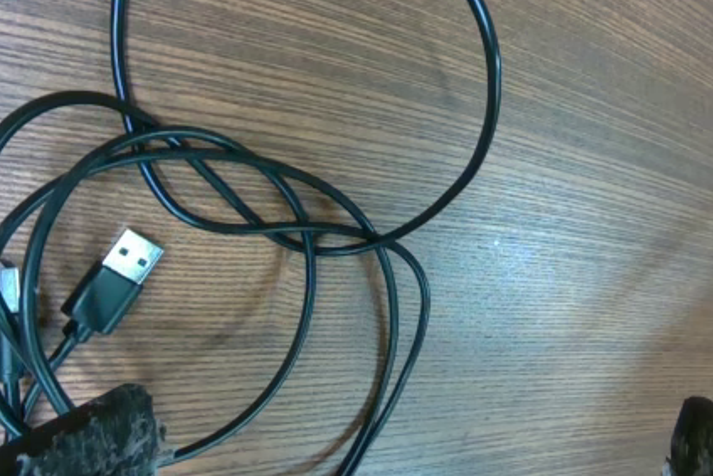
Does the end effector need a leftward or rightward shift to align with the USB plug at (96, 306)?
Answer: The answer is left.
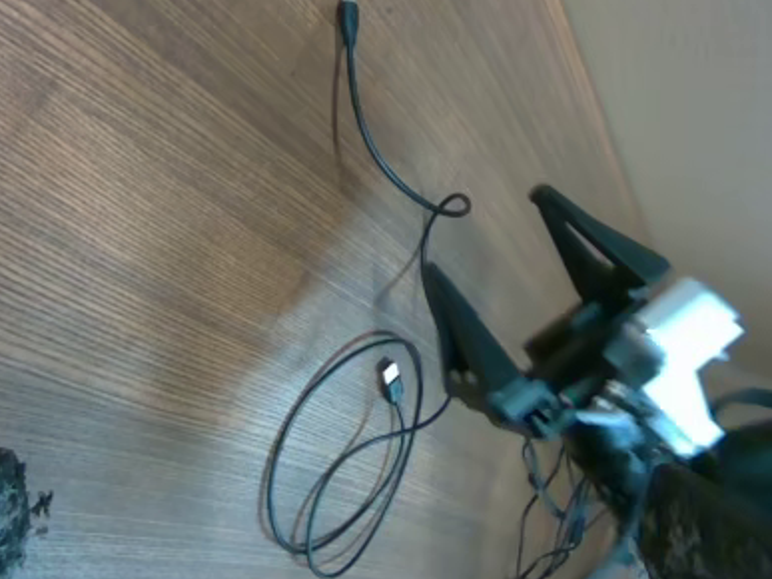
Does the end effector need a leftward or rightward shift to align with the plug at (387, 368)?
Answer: The answer is right.
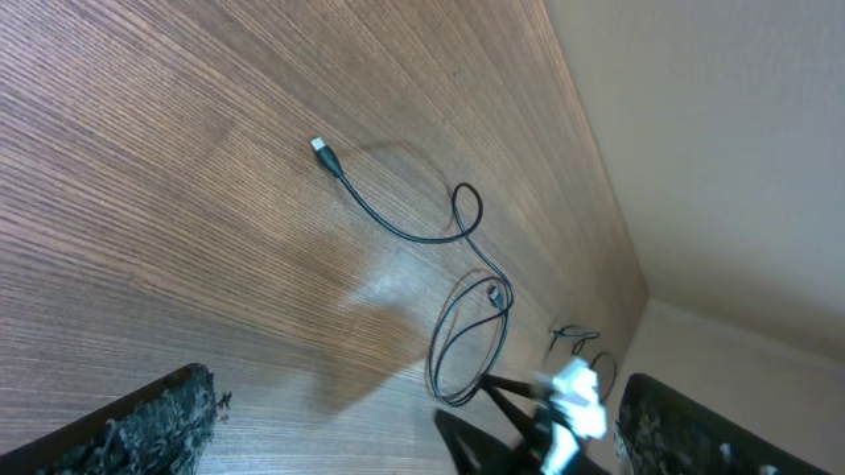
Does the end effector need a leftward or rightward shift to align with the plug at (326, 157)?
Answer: The answer is left.
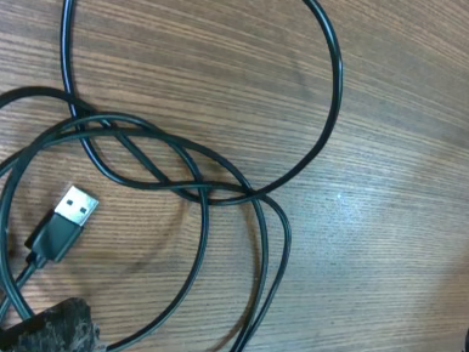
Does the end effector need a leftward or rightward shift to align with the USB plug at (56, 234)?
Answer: The answer is left.
